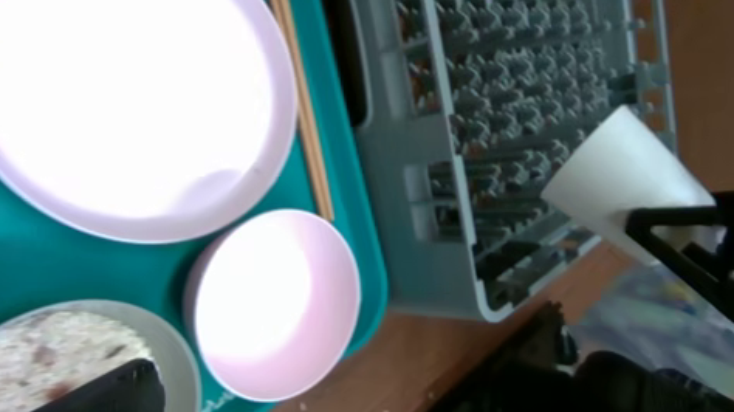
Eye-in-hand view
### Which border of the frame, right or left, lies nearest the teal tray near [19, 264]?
left

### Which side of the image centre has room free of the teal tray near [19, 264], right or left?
right

